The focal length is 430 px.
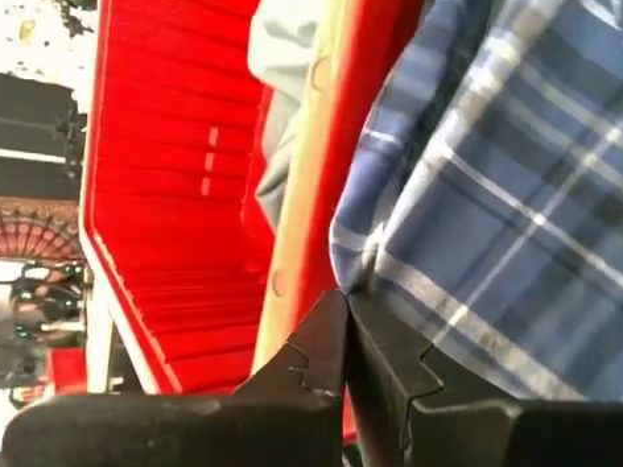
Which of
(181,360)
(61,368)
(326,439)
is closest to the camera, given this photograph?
(326,439)

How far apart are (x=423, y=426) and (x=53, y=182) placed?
13.724ft

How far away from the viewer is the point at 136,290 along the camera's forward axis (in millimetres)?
350

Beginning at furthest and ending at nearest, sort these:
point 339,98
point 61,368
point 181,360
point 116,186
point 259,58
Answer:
point 61,368, point 116,186, point 259,58, point 181,360, point 339,98

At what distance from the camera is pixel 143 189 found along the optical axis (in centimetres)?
49.4

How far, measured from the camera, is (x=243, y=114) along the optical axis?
539 millimetres

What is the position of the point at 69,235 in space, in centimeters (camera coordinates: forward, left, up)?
(358.0, 209.6, -1.7)

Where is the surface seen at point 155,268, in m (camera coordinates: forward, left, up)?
(0.401, 0.150, -0.033)

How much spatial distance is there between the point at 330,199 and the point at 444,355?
0.066 meters

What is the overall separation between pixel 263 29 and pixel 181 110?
0.179 meters

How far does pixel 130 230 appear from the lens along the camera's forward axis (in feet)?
1.582

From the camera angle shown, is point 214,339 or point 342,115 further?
point 214,339

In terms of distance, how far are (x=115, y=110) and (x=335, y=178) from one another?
1.348ft

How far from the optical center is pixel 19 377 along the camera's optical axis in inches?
127.55

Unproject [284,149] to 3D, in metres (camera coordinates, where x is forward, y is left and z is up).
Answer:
(0.371, 0.024, 0.073)

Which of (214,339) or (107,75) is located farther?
(107,75)

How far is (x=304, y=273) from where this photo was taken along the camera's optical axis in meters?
0.130

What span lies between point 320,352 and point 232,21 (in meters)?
0.509

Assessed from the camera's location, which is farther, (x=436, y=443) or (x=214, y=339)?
(x=214, y=339)

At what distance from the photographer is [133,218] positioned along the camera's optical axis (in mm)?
492

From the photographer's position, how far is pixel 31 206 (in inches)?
136.86

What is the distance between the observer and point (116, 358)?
6.990 feet

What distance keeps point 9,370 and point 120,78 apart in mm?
3733
